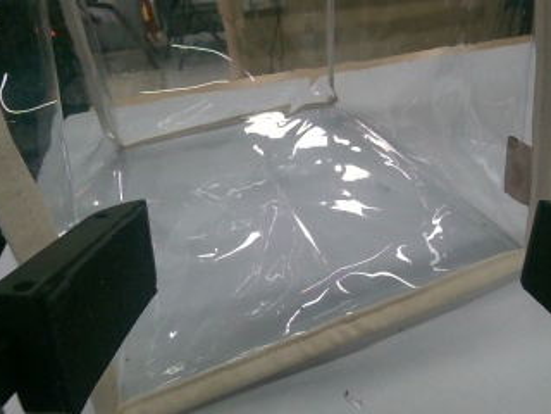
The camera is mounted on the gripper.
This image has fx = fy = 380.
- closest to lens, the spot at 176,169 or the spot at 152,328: the spot at 152,328
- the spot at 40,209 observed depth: 4.3 in
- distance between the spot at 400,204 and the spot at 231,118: 7.8 in
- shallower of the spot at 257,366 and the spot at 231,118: the spot at 257,366
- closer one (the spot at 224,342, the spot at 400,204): the spot at 224,342
